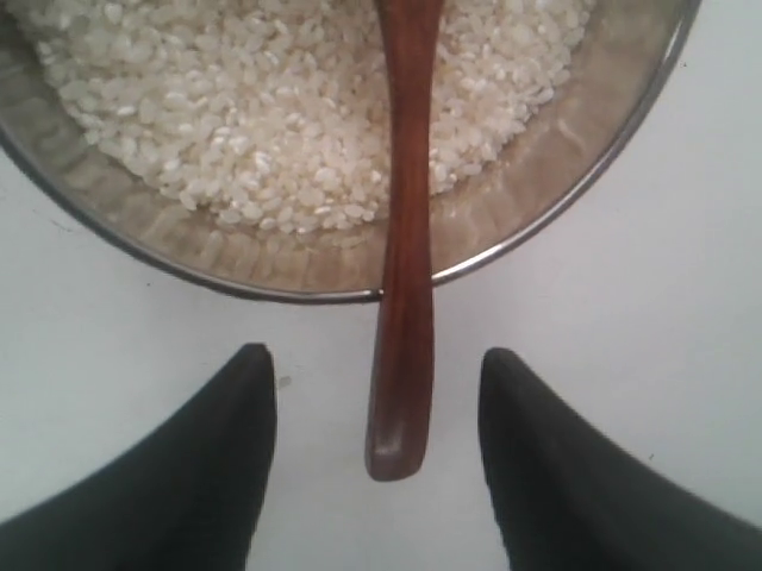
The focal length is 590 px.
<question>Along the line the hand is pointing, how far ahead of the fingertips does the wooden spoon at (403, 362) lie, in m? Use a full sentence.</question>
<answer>The approach depth from the fingertips to the wooden spoon at (403, 362) is about 0.020 metres.</answer>
